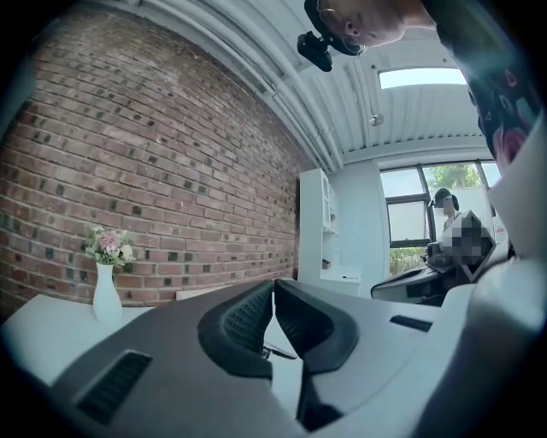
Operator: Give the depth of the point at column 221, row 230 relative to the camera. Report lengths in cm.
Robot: 74.5 centimeters.
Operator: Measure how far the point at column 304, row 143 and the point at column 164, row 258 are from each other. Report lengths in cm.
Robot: 217.7 centimeters.
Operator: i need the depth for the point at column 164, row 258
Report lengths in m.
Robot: 0.477 meters.
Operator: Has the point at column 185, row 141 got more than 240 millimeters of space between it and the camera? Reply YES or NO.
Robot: YES.
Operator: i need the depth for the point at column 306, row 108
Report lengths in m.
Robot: 1.337 meters.
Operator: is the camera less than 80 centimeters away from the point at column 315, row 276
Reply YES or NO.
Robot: NO.
